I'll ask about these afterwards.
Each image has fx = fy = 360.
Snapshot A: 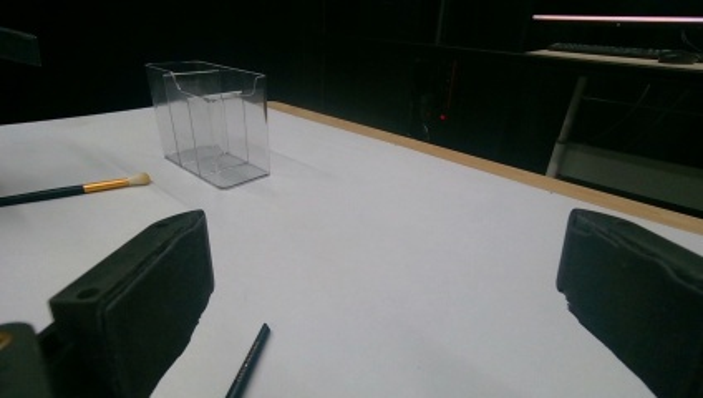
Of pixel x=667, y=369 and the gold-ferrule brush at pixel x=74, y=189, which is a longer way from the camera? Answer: the gold-ferrule brush at pixel x=74, y=189
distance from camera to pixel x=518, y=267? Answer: 25.8 centimetres
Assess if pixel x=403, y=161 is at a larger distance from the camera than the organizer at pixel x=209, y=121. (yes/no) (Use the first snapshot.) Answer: yes
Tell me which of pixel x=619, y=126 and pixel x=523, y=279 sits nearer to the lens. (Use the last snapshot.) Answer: pixel x=523, y=279
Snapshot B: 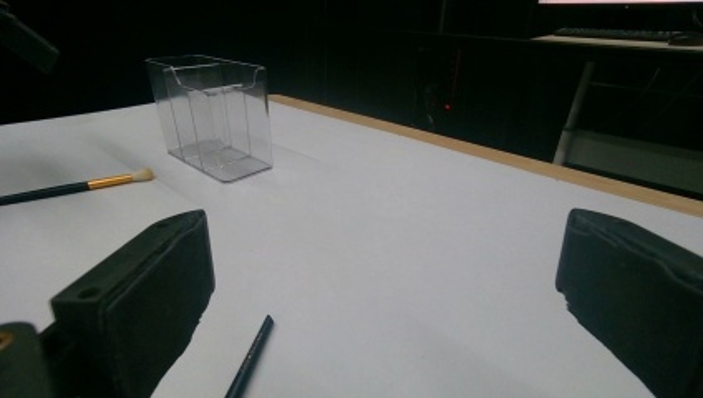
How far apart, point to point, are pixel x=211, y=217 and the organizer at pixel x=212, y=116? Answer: 9.2 centimetres
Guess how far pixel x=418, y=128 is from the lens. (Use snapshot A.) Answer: 203.4 centimetres
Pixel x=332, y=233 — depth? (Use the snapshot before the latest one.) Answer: 28.7 centimetres
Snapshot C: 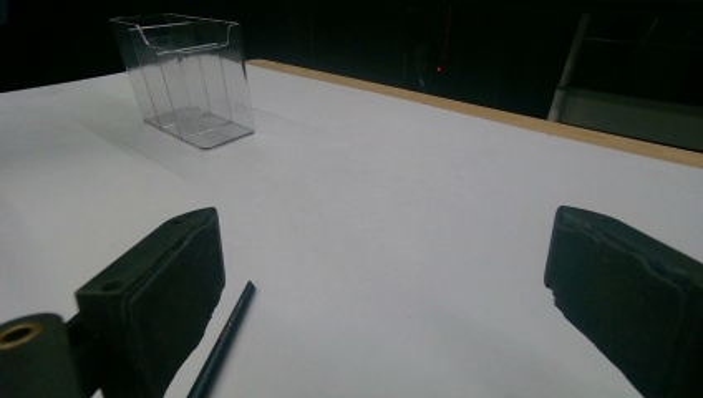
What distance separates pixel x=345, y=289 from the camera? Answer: 18.8 centimetres
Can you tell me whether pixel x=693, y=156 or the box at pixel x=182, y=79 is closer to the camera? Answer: the box at pixel x=182, y=79
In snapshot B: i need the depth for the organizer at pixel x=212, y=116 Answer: 31.5 centimetres
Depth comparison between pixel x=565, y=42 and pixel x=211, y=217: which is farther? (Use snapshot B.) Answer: pixel x=565, y=42
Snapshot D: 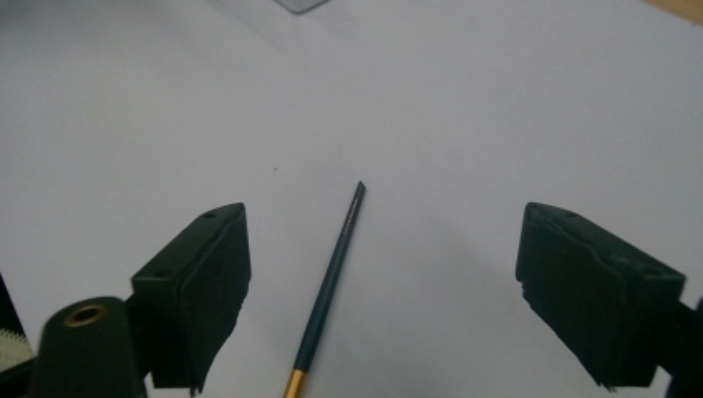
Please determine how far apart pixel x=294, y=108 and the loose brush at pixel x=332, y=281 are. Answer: 12.9 centimetres
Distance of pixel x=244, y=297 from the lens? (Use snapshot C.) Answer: 17.8 centimetres
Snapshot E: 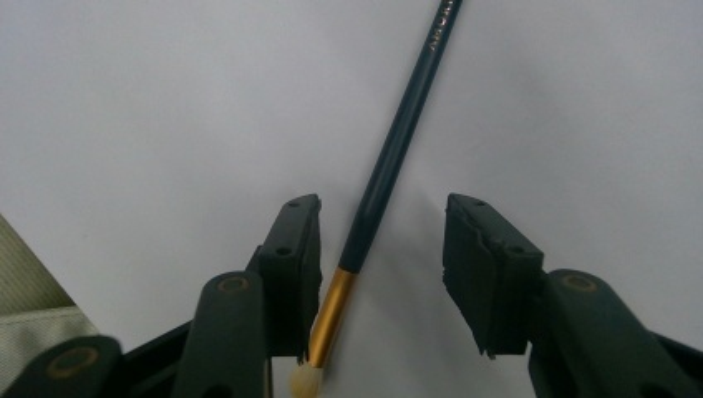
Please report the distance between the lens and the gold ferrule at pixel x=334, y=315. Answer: 11.9 centimetres
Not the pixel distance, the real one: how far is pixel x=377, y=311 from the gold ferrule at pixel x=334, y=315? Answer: 1.4 centimetres
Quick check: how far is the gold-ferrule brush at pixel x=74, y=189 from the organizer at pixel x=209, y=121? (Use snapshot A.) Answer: 13.6 centimetres
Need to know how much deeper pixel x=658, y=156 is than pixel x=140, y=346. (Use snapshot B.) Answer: 128.5 centimetres
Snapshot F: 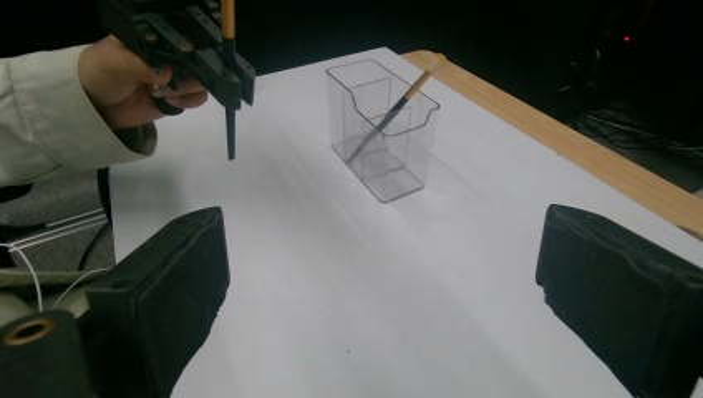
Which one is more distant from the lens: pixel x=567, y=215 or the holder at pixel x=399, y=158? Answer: the holder at pixel x=399, y=158
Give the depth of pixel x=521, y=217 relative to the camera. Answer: 37.1 centimetres
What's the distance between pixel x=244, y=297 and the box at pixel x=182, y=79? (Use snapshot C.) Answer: 20.7 centimetres
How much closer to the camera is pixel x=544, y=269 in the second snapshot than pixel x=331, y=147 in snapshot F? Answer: 22.2 centimetres
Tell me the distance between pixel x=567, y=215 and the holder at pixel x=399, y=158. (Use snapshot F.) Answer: 27.4 centimetres
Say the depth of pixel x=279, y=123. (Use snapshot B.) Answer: 52.4 centimetres
